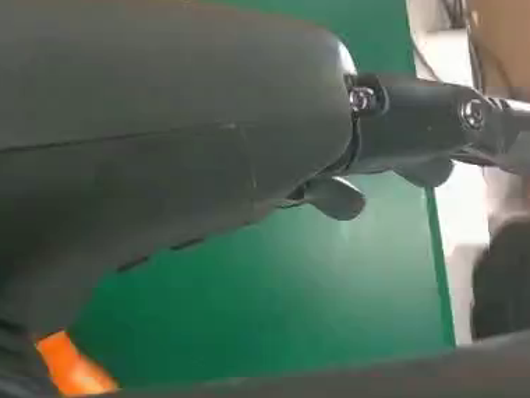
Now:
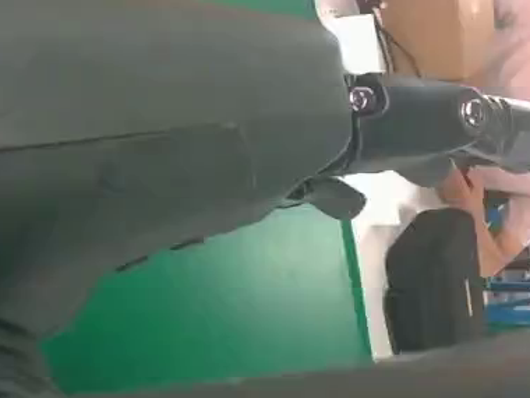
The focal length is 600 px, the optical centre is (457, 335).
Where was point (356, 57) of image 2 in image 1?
[447, 70]
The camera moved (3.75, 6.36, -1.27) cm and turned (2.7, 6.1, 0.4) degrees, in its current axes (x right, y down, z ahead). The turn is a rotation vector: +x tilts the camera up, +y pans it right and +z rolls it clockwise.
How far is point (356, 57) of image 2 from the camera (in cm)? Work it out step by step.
Same point in image 1: (447, 70)
Lens distortion: small
Without the rotation = (447, 70) rotated by (-2.7, -6.1, -0.4) degrees = (382, 102)
Disparity in y = 102 − 57 = 45 px
Pixels from centre = 102 − 335 = -233 px
Depth = (focal length × move down − pixels from centre × move ahead) / disparity = (600 × 6.36 − (-233) × (-1.27)) / 45 = (3816 − 295.91) / 45 = 3520.09 / 45 = 78.2 cm
